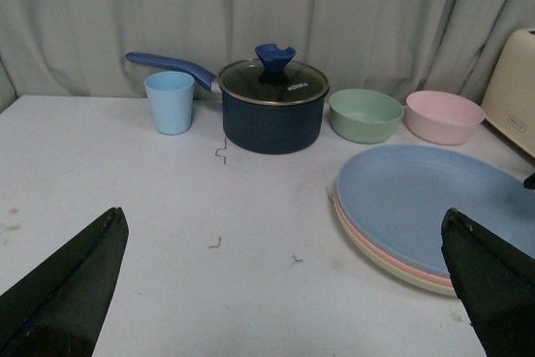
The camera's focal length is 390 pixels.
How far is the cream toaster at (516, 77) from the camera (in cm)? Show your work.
Real size ~ 18.1 cm
Edge pixels: (516, 31), (516, 145)
Apparent size = 145 - 31 = 114 px
Depth = focal length * real size / apparent size = 390 * 18.1 / 114 = 61.9 cm
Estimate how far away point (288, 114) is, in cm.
53.7
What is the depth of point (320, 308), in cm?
36.3
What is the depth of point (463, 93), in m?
0.698
